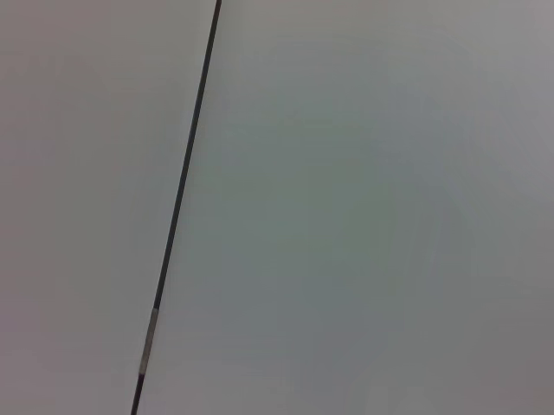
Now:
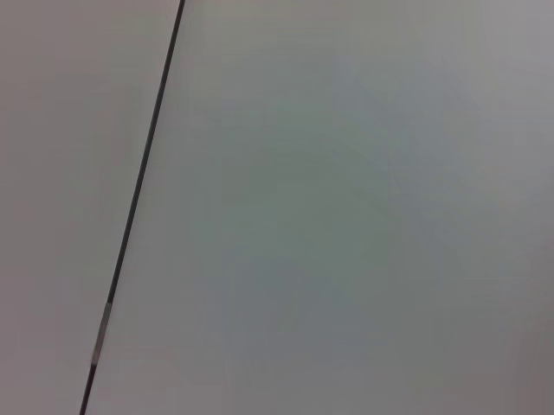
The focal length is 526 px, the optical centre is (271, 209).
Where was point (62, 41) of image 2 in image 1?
[99, 36]
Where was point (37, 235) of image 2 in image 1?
[80, 239]
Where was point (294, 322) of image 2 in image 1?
[351, 326]
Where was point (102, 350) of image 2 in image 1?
[150, 359]
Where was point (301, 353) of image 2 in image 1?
[360, 359]
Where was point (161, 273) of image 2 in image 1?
[208, 276]
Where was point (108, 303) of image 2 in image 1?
[155, 309]
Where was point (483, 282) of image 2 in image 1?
out of view
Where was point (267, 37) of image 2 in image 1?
[311, 22]
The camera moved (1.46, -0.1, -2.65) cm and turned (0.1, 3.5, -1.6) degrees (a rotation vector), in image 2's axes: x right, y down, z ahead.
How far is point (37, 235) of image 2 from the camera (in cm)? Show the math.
Same point in image 1: (80, 239)
Lens distortion: small
Without the rotation = (80, 239) rotated by (-0.1, -3.5, 1.6) degrees = (42, 235)
Shift in x = 42 - 37 = 5 px, too small to triangulate
Estimated depth: about 39.6 cm
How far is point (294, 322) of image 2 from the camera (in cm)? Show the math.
Same point in image 1: (351, 326)
Lens distortion: small
Without the rotation = (351, 326) rotated by (-0.1, -3.5, 1.6) degrees = (315, 328)
Shift in x = 315 - 294 = 21 px
Pixels from centre = 315 - 271 = 44 px
Depth = (focal length * move right - pixels from centre * move ahead) / shift = (526 * 1.46 - 44 * (-2.65)) / 21 = (767.96 - (-116.6)) / 21 = 884.56 / 21 = 42.1 cm
